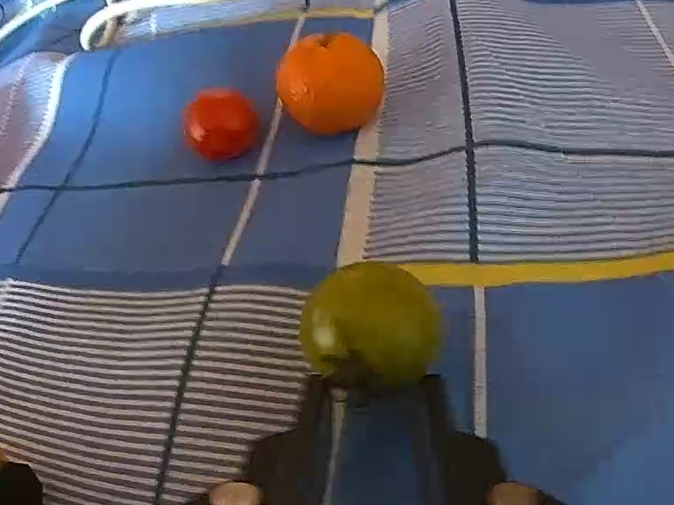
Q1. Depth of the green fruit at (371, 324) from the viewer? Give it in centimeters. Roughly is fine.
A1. About 11 centimeters.

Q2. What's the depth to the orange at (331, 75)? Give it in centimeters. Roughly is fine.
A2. About 18 centimeters from the camera.

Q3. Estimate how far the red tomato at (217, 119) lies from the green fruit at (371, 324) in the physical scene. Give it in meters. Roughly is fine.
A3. My estimate is 0.12 meters.

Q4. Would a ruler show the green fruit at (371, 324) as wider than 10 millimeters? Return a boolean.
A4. True

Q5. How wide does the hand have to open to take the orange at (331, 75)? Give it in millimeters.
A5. About 39 millimeters across.

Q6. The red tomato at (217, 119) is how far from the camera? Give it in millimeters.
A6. About 192 millimeters.

